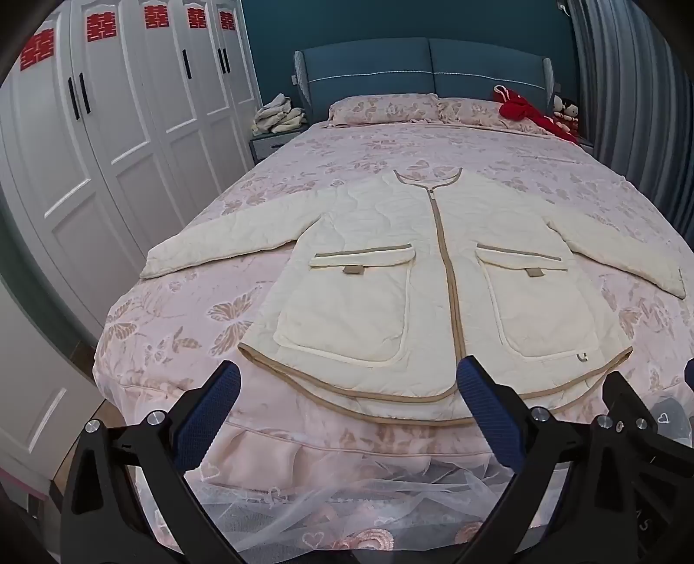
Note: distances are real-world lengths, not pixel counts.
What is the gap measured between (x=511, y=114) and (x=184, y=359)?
5.964 feet

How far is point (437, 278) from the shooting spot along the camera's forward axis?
347 millimetres

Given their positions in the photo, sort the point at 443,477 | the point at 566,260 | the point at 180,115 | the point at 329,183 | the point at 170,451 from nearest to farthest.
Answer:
the point at 170,451 < the point at 443,477 < the point at 566,260 < the point at 329,183 < the point at 180,115

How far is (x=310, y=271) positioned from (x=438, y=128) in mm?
1228

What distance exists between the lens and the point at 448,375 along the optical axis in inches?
9.60

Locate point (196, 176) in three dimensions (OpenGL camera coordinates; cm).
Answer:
(-88.7, 61.8, -130.8)

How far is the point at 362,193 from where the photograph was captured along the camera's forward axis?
579mm

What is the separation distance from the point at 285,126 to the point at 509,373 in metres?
2.005

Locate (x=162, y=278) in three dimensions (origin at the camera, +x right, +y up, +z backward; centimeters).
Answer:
(-39.5, 0.7, -47.5)

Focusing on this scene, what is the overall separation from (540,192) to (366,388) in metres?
0.693

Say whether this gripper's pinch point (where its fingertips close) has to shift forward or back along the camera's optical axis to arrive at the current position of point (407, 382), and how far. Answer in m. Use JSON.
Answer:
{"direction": "forward", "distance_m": 0.116}

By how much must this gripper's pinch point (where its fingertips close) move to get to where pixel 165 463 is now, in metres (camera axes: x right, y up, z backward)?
(-0.045, -0.011, 0.087)

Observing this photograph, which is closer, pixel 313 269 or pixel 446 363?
pixel 446 363

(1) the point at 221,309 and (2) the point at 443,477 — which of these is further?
(1) the point at 221,309

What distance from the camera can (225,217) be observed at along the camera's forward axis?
0.586 m

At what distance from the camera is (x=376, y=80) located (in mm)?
1438

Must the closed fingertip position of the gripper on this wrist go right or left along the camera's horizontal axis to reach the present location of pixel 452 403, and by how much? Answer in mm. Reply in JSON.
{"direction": "right", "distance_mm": 104}

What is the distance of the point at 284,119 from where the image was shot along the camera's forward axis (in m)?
1.686

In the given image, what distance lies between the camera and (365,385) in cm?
25.2

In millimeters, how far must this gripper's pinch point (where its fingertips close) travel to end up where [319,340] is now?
168

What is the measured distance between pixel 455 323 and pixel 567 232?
0.355 metres

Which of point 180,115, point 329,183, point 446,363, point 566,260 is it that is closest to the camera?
point 446,363

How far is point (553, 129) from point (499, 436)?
1.876 meters

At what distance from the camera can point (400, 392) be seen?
24.0cm

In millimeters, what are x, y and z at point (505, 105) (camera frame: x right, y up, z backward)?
(954, 1060, -1131)

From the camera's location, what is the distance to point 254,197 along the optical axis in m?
0.714

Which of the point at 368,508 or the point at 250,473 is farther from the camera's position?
the point at 250,473
